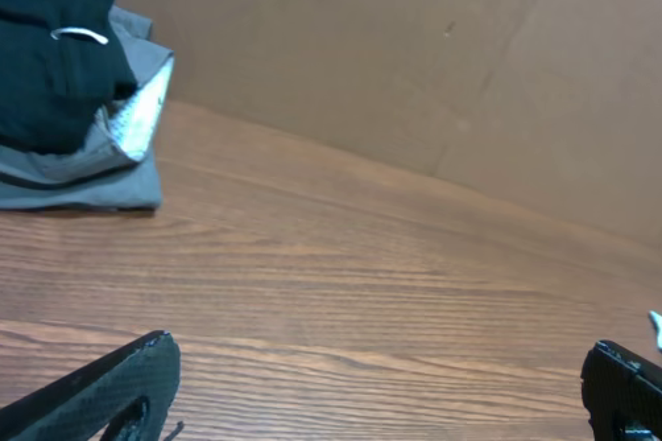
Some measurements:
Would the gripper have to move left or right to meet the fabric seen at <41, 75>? Relative to my fingers, the fabric seen at <41, 75> is on my left.
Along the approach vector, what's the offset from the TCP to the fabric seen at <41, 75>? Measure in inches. The gripper's remaining advance to be level with the fabric seen at <41, 75> is 8.7 inches.
